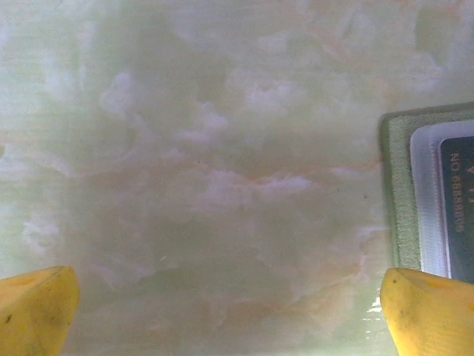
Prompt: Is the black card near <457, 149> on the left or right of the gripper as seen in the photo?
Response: right

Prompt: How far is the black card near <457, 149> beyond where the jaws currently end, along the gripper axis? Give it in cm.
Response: 2.3

